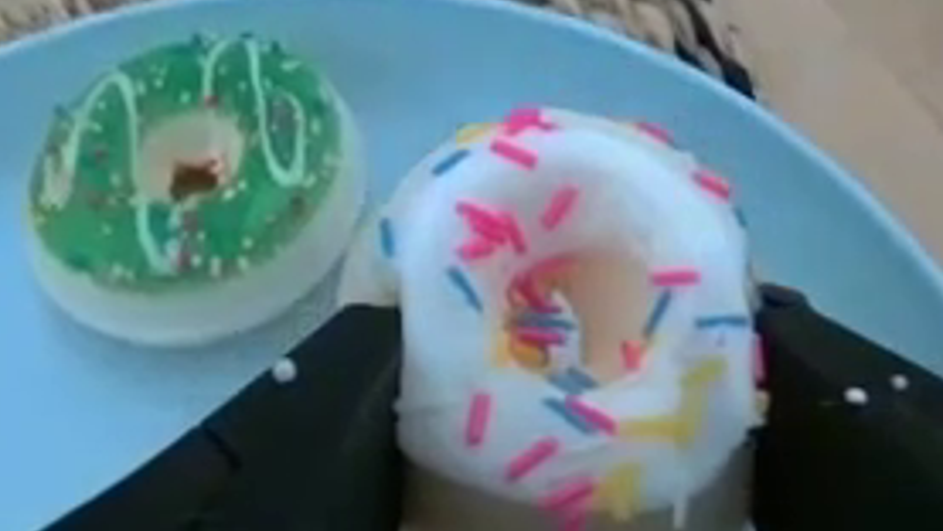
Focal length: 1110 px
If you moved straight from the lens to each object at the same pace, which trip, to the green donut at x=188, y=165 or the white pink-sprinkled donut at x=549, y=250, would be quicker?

the white pink-sprinkled donut

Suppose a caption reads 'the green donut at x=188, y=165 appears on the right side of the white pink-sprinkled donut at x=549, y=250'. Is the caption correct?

no

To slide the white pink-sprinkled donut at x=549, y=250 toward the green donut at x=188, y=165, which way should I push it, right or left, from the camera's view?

left

